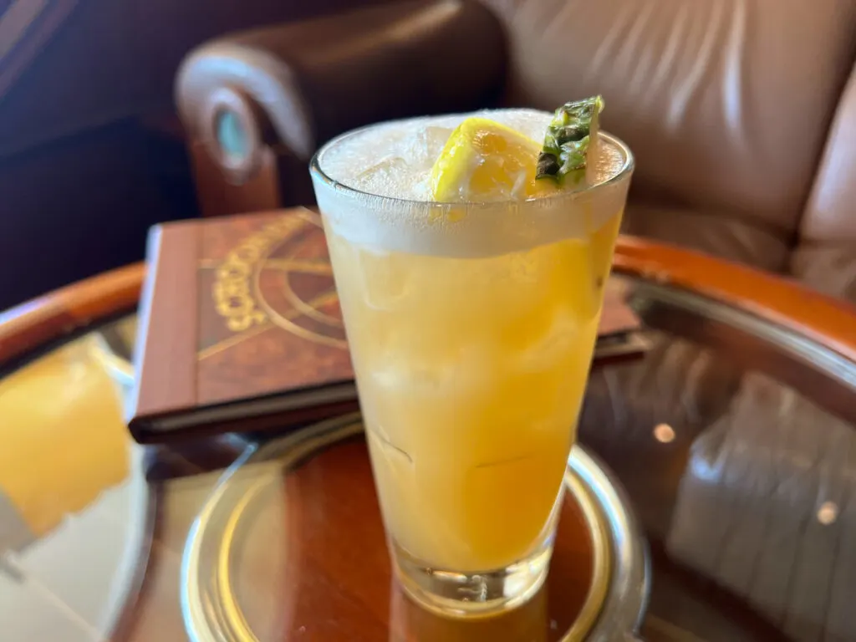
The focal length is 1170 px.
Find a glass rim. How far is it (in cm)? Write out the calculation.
Position in the image: (415, 202)
Edges: (312, 174), (625, 179)
Apparent size = √((625 − 312)² + (179 − 174)²) = 313 px
True size ≈ 9.2 cm
Distance = focal length × true size ÷ apparent size = 1170 × 9.2 ÷ 313 = 34.4 cm
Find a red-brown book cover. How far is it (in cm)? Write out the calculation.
Position in the image: (248, 328)
Edges: (139, 338), (618, 300)
Apparent size = √((618 − 139)² + (338 − 300)²) = 481 px
True size ≈ 20.8 cm
Distance = focal length × true size ÷ apparent size = 1170 × 20.8 ÷ 481 = 50.6 cm
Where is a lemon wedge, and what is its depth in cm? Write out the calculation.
Position in the image: (487, 165)
Edges: (433, 166), (537, 164)
Apparent size = √((537 − 433)² + (166 − 164)²) = 104 px
True size ≈ 2.9 cm
Distance = focal length × true size ÷ apparent size = 1170 × 2.9 ÷ 104 = 32.6 cm
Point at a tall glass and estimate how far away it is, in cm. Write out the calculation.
Position in the image: (472, 369)
Edges: (466, 613), (472, 206)
Apparent size = √((472 − 466)² + (613 − 206)²) = 407 px
True size ≈ 12.6 cm
Distance = focal length × true size ÷ apparent size = 1170 × 12.6 ÷ 407 = 36.2 cm
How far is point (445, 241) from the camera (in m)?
0.327
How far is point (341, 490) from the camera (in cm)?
44.4
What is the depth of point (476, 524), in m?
0.385
